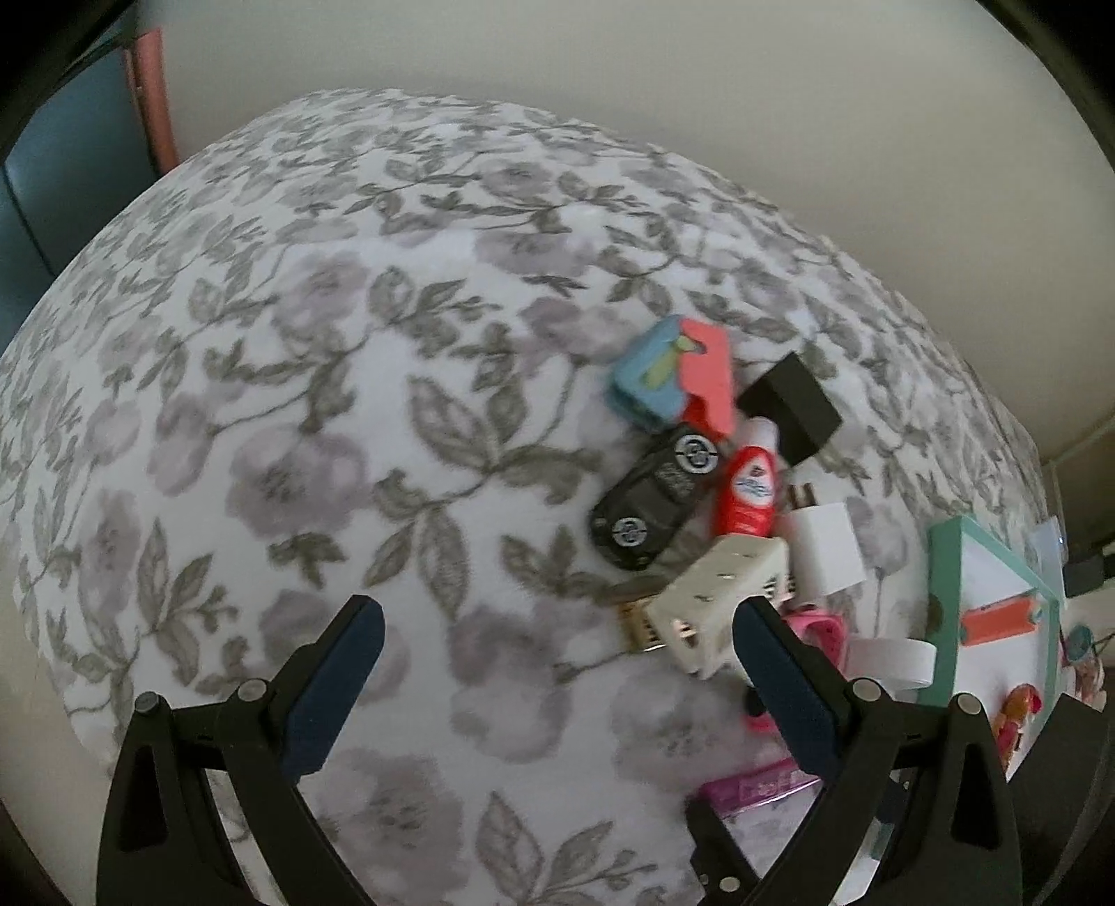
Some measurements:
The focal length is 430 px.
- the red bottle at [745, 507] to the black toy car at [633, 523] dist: 5.2 cm
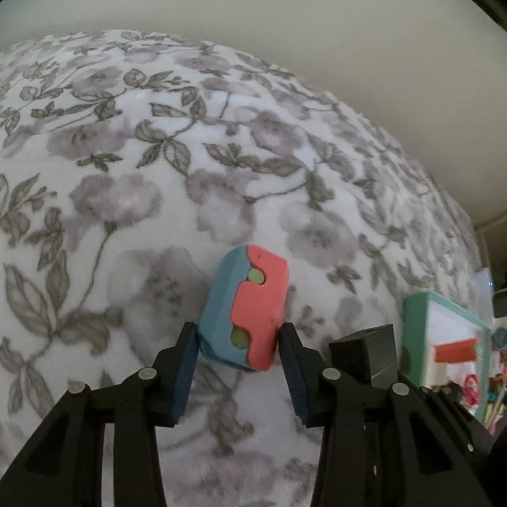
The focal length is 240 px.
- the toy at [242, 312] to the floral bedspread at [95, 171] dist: 13.9 cm
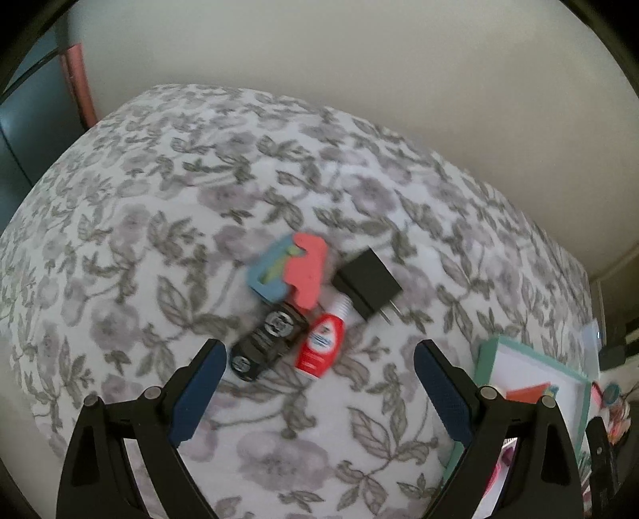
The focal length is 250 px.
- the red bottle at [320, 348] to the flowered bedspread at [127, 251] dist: 22.5 cm
